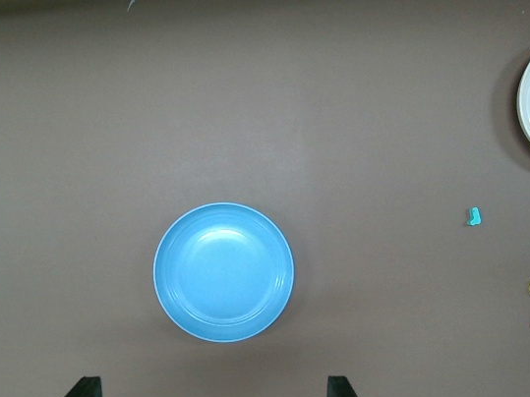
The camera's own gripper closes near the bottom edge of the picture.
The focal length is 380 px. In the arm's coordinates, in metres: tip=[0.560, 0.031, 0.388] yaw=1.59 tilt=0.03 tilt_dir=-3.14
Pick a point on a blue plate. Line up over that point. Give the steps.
Blue plate: pixel (223, 273)
Where the gripper would land: (233, 266)
Offset right in the image ≈ -0.014 m
Offset up in the image ≈ -0.010 m
Image right, in the arm's axes = (cos(yaw), sin(yaw)) = (cos(1.59), sin(1.59)) = (-0.019, 1.000)
Image up, in the arm's axes = (-sin(yaw), cos(yaw)) = (-1.000, -0.019)
Move = offset right · image right + offset up · image up = -0.014 · (-0.019, 1.000) + (-0.010) · (-1.000, -0.019) = (0.010, -0.014) m
New position = tip + move = (0.560, 0.031) + (0.010, -0.014) = (0.570, 0.017) m
Distance to move = √(0.010² + (-0.014)²) = 0.017 m
Lined up already (within 0.02 m)? 0.017 < 0.02, so yes
